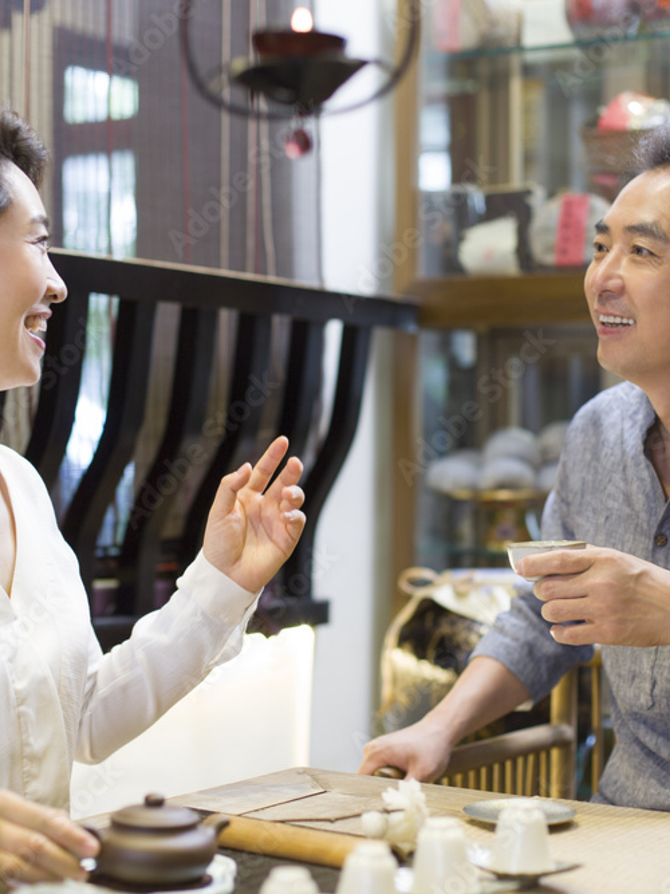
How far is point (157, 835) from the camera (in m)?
1.140
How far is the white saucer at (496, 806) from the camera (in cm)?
144.0
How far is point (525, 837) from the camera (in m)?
1.233
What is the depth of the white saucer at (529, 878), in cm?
122.8
